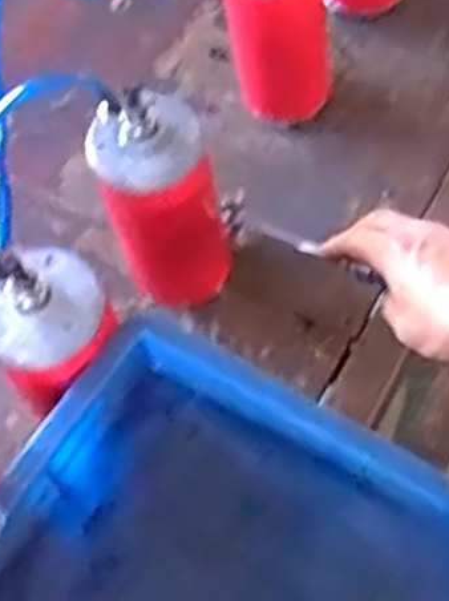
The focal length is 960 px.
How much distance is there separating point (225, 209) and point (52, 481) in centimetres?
27.3

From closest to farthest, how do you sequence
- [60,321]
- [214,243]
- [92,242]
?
1. [60,321]
2. [214,243]
3. [92,242]

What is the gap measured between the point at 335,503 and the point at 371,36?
0.457 meters

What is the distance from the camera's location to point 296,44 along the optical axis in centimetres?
73.3

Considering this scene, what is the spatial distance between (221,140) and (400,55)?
183mm

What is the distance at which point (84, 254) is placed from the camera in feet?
2.535

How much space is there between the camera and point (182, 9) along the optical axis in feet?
2.947

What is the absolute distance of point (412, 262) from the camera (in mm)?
592

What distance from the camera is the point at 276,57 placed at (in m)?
0.739

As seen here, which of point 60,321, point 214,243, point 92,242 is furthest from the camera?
point 92,242

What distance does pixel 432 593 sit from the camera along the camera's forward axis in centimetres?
54.8

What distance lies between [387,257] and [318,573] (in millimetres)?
195

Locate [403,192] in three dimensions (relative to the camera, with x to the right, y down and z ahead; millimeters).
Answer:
(143, -87, 760)

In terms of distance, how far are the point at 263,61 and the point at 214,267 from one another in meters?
0.168

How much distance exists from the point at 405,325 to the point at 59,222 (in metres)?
0.319

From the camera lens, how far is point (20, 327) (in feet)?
1.818

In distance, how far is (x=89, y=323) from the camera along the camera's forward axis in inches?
22.14

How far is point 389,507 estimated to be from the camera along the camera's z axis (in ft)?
1.850

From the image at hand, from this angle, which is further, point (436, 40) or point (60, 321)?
point (436, 40)

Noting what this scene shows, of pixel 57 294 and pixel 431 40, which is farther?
pixel 431 40

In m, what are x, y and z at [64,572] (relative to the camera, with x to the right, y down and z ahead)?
(-0.092, 0.157, 0.581)

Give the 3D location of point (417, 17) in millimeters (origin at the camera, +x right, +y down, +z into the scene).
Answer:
(178, -260, 861)

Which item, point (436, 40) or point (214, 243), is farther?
point (436, 40)
